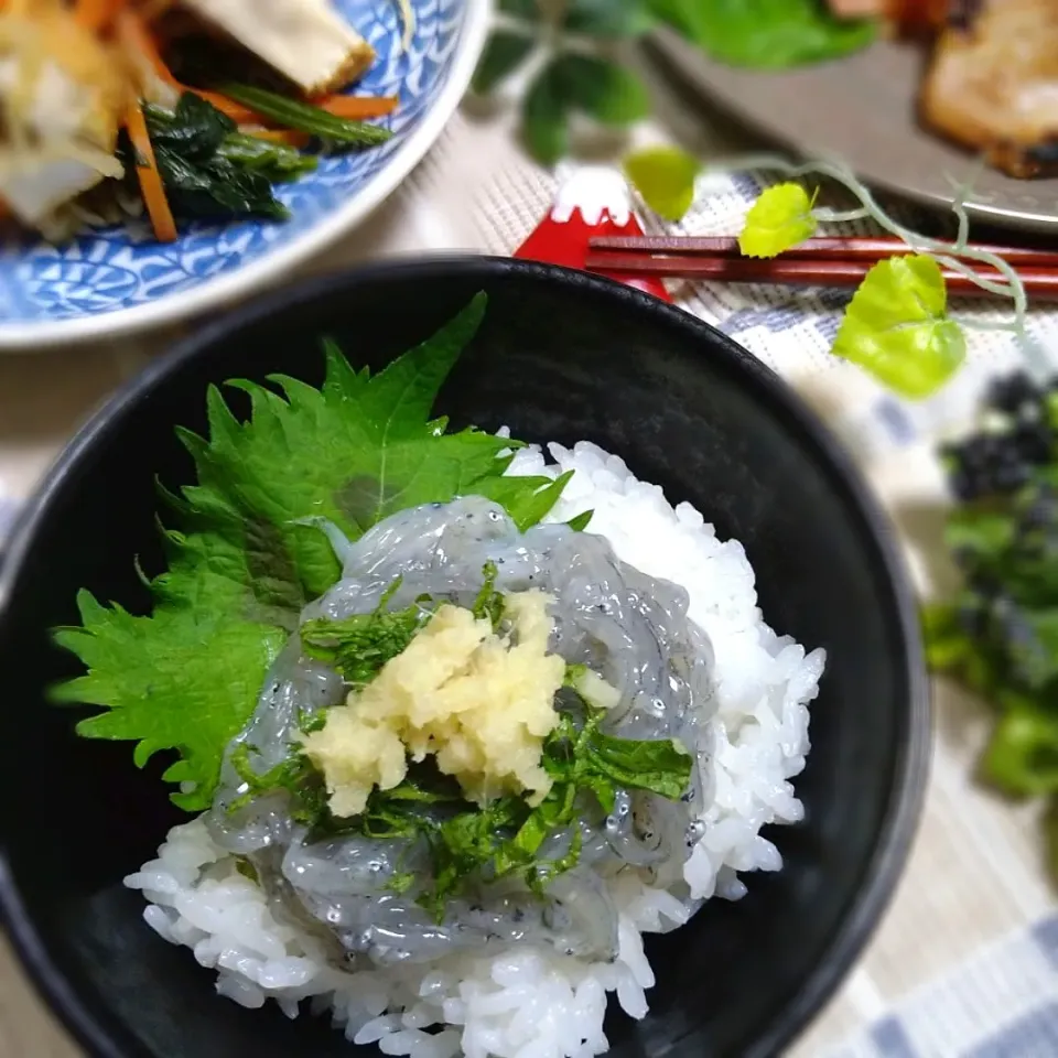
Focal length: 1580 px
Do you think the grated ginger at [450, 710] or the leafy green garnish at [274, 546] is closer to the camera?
The grated ginger
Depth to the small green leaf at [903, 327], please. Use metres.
0.225 m
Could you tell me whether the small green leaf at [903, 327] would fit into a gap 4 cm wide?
Yes
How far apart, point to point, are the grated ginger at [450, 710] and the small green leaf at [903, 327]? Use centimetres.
8.7 cm
